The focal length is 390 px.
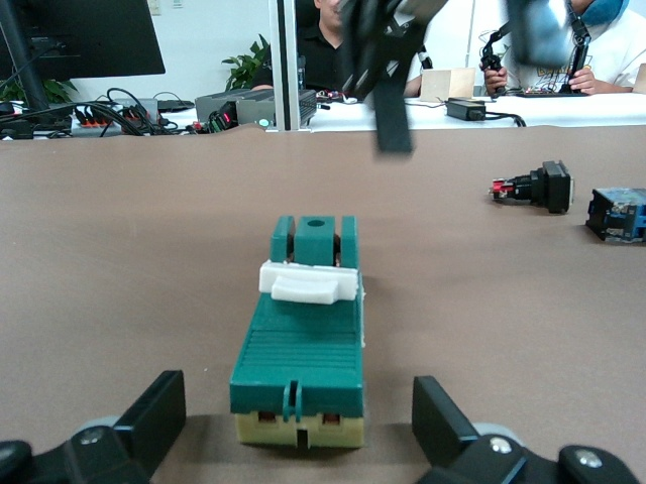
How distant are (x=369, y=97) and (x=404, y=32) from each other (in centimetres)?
3.9

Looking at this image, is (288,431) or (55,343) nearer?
(288,431)

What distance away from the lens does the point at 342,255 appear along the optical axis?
178 millimetres

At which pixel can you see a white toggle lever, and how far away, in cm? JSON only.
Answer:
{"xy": [308, 283], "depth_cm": 15.6}

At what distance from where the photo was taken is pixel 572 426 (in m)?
0.141

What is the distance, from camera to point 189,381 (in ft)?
0.538

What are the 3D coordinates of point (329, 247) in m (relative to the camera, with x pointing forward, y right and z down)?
(0.178, 0.002, 0.001)

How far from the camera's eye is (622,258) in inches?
9.99

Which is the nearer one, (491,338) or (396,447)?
(396,447)

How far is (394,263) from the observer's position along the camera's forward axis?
0.836ft

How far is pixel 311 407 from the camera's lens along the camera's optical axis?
124mm

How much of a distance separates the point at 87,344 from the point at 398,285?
6.49 inches

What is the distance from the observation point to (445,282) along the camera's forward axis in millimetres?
231

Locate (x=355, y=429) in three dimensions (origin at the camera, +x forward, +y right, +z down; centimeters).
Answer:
(12.9, 1.0, 6.1)

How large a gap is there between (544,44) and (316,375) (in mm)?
188

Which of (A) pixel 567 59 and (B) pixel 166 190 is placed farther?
(B) pixel 166 190

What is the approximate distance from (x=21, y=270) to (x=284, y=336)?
21.6 cm

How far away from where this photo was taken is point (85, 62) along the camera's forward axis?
0.858 metres
